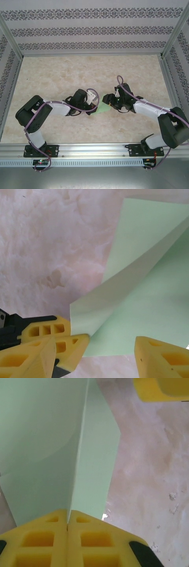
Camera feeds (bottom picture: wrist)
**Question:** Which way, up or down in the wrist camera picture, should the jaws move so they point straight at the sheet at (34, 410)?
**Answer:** That's a move up.

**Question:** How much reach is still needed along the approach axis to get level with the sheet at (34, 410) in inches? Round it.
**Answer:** Roughly 2 in ahead of the tips.

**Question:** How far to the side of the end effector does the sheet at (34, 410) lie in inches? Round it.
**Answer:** Should be 1 in to the left.

